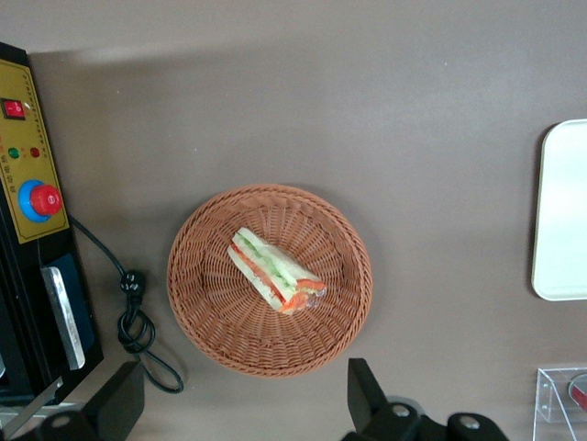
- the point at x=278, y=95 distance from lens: 50.8 centimetres.
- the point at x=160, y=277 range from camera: 57.5 centimetres.
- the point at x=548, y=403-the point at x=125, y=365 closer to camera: The point at x=125, y=365.
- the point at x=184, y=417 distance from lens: 63.2 centimetres.
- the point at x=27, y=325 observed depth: 44.8 centimetres.
